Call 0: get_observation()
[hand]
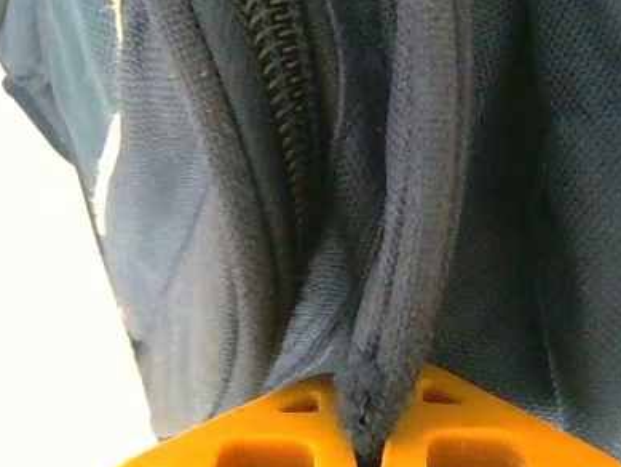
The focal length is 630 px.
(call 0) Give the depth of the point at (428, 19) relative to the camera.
around 6.8 cm
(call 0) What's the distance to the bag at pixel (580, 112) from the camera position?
around 8.9 cm
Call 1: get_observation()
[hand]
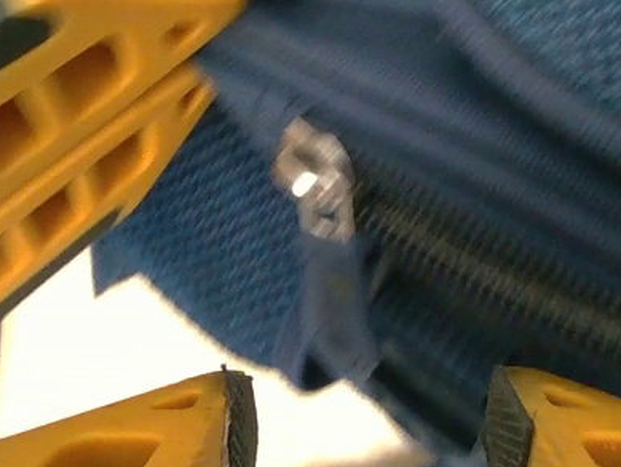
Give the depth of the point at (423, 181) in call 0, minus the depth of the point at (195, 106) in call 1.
-3.0 cm
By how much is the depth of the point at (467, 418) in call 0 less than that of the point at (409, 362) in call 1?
2.2 cm
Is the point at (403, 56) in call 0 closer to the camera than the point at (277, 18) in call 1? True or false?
true
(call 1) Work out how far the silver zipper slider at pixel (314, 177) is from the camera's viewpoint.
around 9.1 cm
